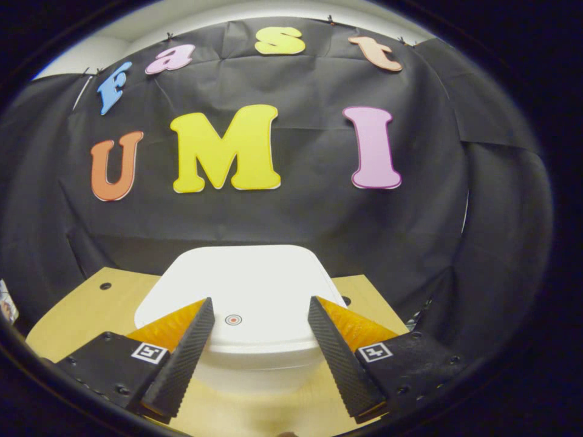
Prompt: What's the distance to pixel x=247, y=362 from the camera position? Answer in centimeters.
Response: ~11.4cm

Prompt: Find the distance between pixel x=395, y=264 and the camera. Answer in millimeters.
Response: ~654mm

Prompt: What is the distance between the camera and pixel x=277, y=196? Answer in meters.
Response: ~0.573m

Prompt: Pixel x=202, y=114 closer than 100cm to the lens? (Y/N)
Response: Y

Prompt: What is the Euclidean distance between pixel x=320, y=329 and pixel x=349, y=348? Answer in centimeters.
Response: ~4.5cm

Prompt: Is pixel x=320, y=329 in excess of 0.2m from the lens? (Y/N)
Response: N

